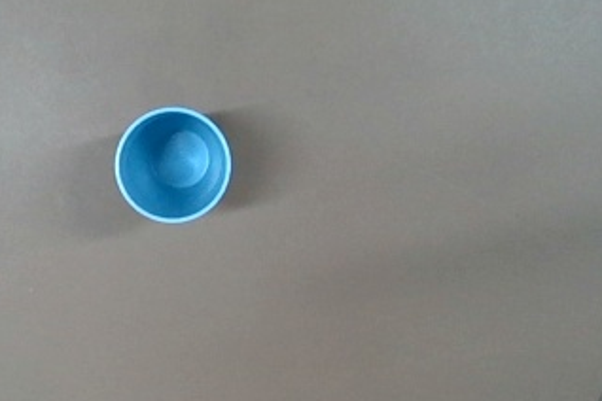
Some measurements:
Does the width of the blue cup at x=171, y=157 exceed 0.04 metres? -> Yes.
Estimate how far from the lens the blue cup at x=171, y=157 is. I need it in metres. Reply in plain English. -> Its depth is about 0.58 metres.
